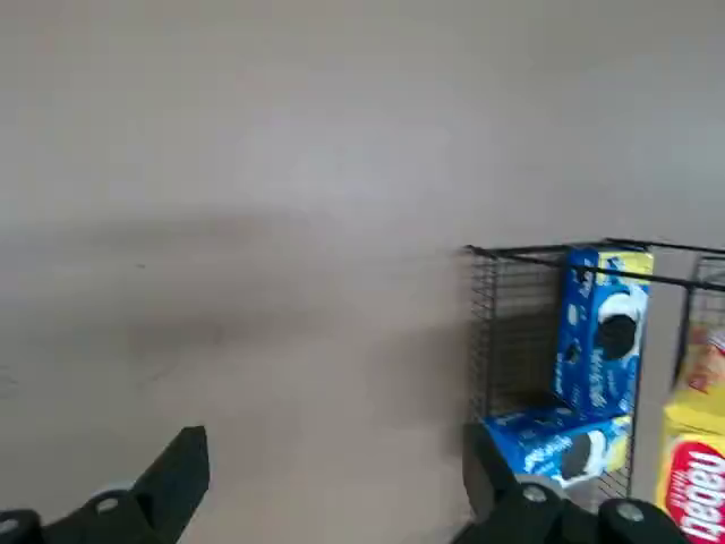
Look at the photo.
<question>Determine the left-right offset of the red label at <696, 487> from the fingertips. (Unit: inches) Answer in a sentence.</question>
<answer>The TCP must translate sideways to align with the red label at <696, 487>, by 7.0 inches right.</answer>
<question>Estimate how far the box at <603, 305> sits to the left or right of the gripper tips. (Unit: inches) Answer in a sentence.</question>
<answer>In the left-right direction, the box at <603, 305> is displaced from the claw by 9.9 inches right.</answer>
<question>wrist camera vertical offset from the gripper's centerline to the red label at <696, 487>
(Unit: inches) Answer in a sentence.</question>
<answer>In end-effector coordinates, the vertical delta from the gripper's pointing axis to the red label at <696, 487> is 2.5 inches down.</answer>
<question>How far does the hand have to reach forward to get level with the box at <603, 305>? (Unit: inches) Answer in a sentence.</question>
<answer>The forward offset of the box at <603, 305> from the gripper's fingertips along the approach axis is 11.5 inches.</answer>
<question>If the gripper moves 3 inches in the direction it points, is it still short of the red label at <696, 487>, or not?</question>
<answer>nope</answer>
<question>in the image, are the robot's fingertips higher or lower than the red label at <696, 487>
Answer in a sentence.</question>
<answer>The robot's fingertips are higher in the image.</answer>
